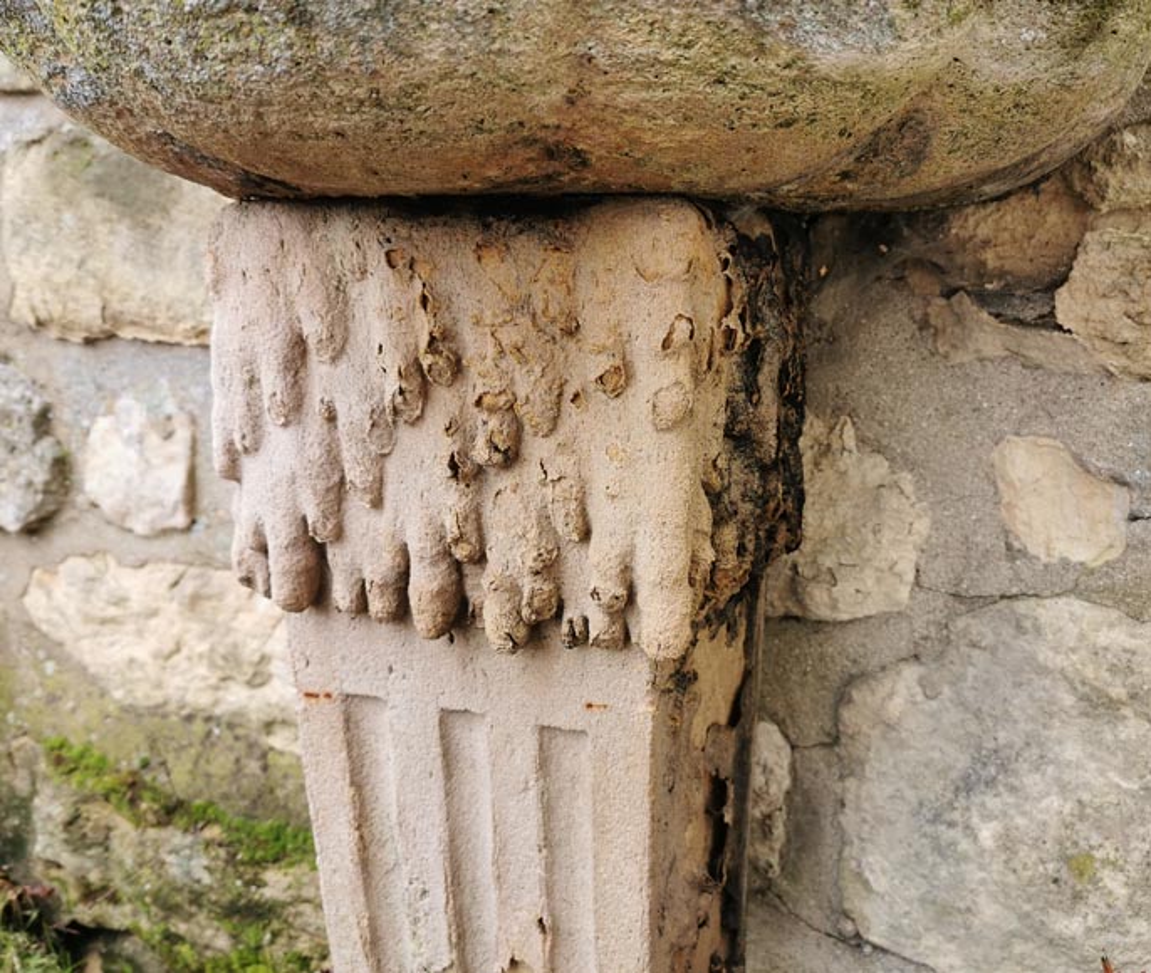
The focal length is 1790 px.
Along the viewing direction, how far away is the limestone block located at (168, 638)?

Roughly 69.1 cm from the viewpoint.

